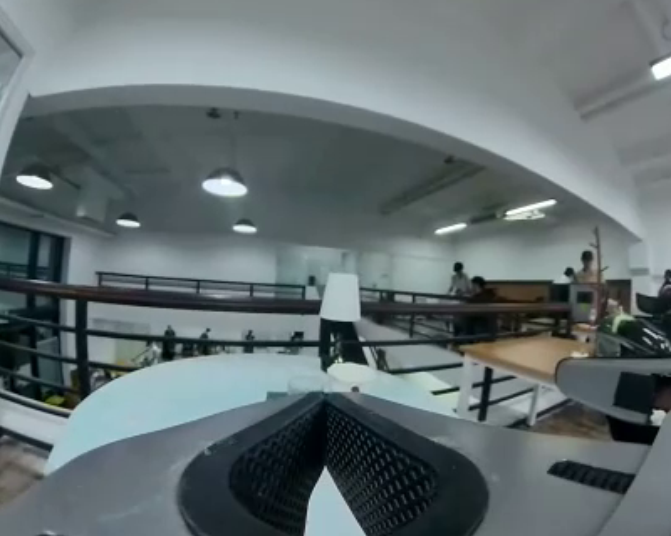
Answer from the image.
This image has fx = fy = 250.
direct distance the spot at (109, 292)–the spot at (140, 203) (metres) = 5.48
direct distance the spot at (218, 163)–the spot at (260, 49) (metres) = 3.82
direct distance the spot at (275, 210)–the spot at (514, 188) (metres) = 5.29
